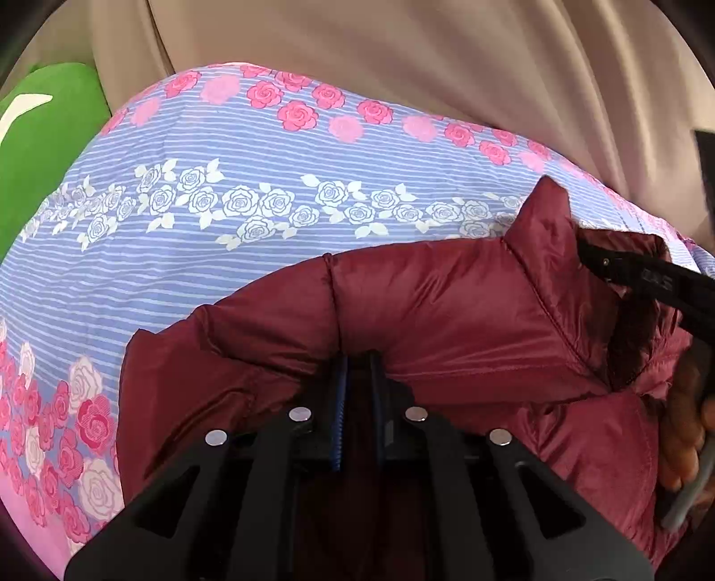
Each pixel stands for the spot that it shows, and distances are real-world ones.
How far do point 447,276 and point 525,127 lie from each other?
25.3 cm

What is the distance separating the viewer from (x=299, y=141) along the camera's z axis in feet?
0.630

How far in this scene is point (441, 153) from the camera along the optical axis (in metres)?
0.211

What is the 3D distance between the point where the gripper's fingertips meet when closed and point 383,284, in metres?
0.043

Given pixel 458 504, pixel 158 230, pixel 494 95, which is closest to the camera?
pixel 458 504

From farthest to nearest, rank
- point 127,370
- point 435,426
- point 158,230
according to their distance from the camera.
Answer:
point 158,230, point 127,370, point 435,426

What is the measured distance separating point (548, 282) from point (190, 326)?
0.204 metres

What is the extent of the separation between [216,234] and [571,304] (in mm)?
228

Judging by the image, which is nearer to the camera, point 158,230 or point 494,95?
point 158,230

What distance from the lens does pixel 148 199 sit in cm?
15.1

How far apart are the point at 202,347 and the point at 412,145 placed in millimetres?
215

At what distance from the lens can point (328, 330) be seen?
12.6cm

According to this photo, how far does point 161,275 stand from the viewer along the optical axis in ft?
0.447

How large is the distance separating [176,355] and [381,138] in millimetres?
216

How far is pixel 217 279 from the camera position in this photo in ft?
0.460

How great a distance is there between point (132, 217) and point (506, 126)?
368 millimetres

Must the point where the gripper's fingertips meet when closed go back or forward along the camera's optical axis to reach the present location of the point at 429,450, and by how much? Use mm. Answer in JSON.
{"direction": "back", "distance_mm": 70}

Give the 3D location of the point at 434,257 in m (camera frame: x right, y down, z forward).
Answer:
(0.044, -0.020, 0.143)

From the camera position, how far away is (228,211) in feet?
0.528

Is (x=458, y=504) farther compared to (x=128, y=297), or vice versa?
(x=128, y=297)

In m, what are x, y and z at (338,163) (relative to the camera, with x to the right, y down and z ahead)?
(-0.010, -0.097, 0.189)

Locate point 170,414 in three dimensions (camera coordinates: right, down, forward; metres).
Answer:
(-0.078, 0.051, 0.094)

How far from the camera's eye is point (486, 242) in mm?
156

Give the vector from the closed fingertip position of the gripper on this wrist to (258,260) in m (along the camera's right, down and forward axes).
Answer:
(-0.052, -0.054, 0.018)

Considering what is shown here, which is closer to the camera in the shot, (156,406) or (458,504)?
(458,504)

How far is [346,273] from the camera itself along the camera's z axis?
0.437 feet

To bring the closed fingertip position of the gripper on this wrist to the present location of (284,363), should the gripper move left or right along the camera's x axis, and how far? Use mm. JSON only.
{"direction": "left", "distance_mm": 29}
